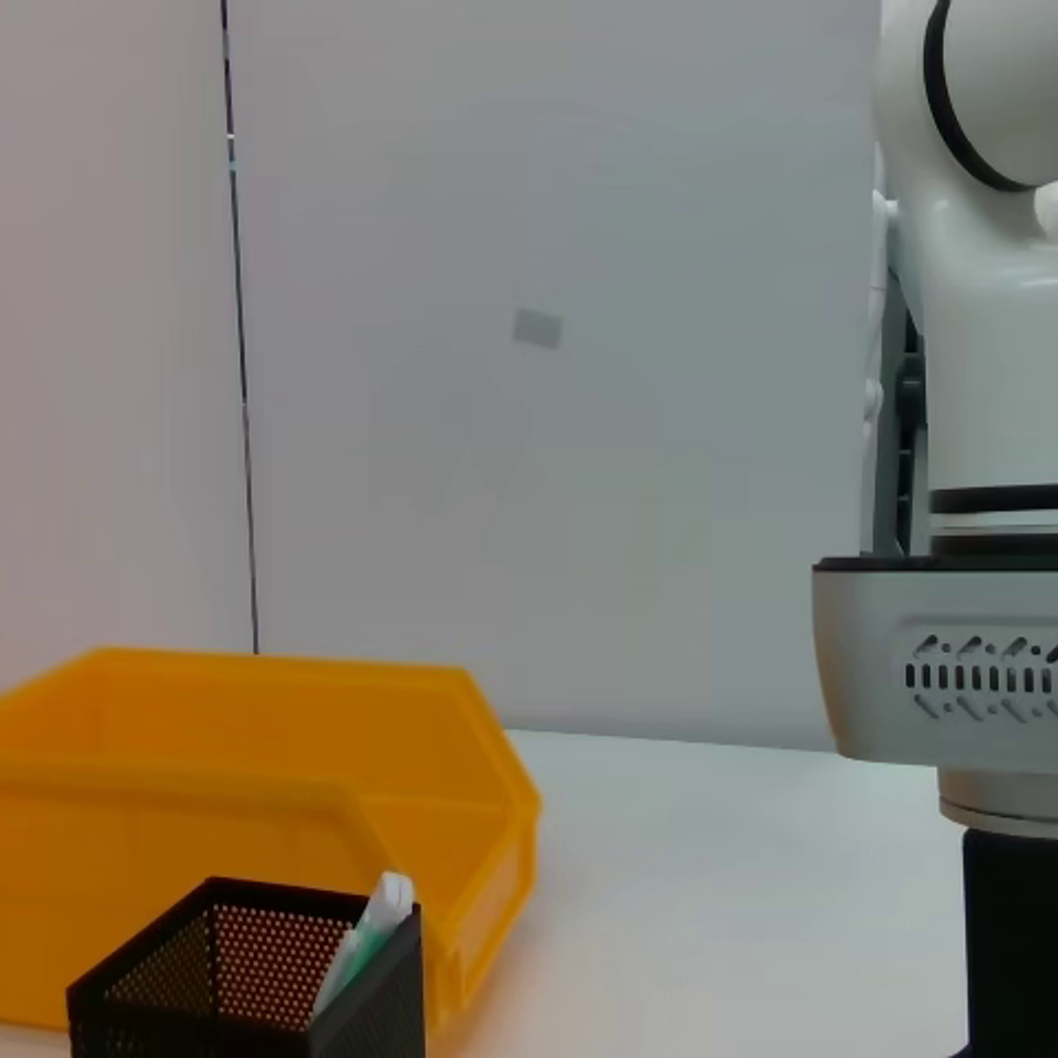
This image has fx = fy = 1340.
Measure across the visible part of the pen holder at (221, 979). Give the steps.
Actual size ≈ 8.9 cm
Opposite edges: (95, 968), (422, 968)
Apparent size = 422 - 95 = 327 px
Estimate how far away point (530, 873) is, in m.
0.583
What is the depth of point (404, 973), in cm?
38.1
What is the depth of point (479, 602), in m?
0.874
